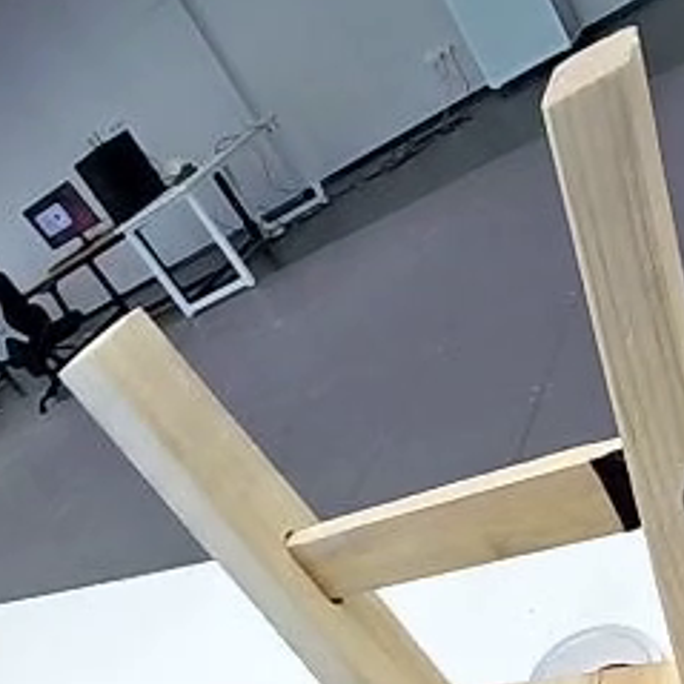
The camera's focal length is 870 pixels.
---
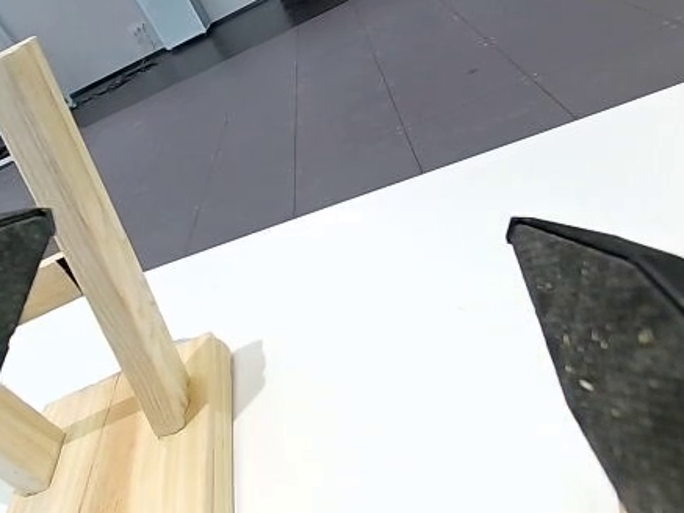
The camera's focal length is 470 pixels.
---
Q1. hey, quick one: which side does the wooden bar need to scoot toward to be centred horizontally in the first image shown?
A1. left

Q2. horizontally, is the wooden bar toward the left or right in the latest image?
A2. left

